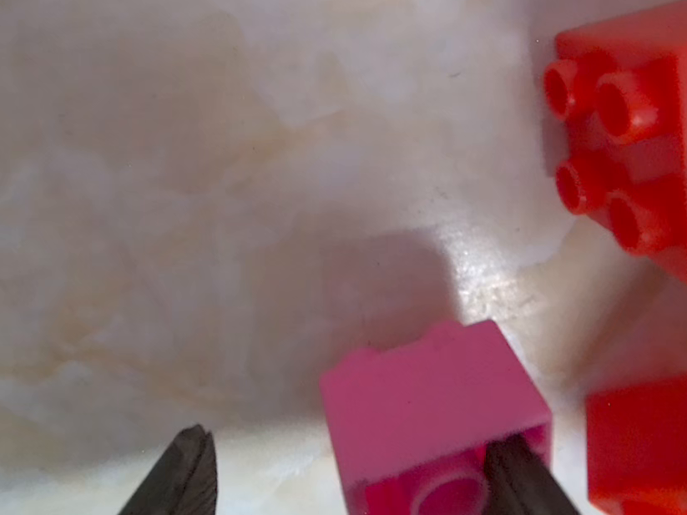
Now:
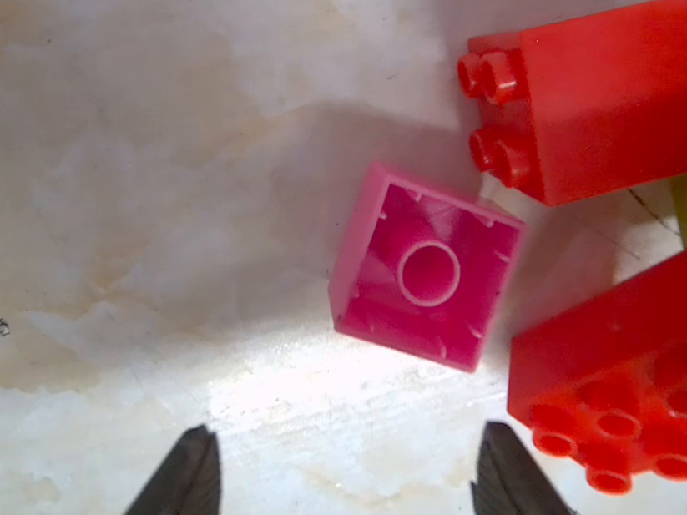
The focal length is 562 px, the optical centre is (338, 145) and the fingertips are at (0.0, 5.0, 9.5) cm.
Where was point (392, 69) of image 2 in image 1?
[457, 64]
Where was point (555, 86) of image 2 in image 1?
out of view
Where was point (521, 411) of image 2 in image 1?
[608, 505]
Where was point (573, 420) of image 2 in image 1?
out of view
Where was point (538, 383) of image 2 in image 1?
[635, 474]
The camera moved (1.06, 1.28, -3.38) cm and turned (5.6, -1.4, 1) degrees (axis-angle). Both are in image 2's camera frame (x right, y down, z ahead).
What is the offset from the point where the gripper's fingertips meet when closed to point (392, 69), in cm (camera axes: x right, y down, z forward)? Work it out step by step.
Match in image 1: (457, 64)
Lens distortion: small
With the camera's turn undone = (457, 64) rotated by (-5.6, 1.4, -1) degrees = (469, 117)
Parallax in x = 469 - 392 = 77 px
Pixels from centre = 469 - 338 = 131 px
Depth = (focal length * move right - pixels from centre * move ahead) / parallax = (562 * 1.06 - 131 * (-3.38)) / 77 = (595.72 - (-442.78)) / 77 = 1038.5 / 77 = 13.5 cm
Right of the camera = (x - centre x) * depth / focal length = (392 - 338) * 13.5 / 562 = 1.3 cm
Down from the camera = (y - centre y) * depth / focal length = (69 - 145) * 13.5 / 562 = -1.8 cm
Offset = (right, down, depth) - fingertips = (1.3, -1.8, 13.5) - (0.0, 5.0, 9.5) = (1.3, -6.8, 4.0) cm
Is that point where the fingertips would close? no
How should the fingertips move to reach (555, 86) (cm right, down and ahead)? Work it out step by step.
Match in image 1: out of view, so can't triangulate
Depth ~ 10.5 cm
Right of the camera = (x - centre x) * depth / focal length = (555 - 338) * 10.5 / 562 = 4.1 cm
Down from the camera = (y - centre y) * depth / focal length = (86 - 145) * 10.5 / 562 = -1.1 cm
Offset = (right, down, depth) - fingertips = (4.1, -1.1, 10.5) - (0.0, 5.0, 9.5) = (4.1, -6.1, 1.0) cm
Is that point where the fingertips would close? no
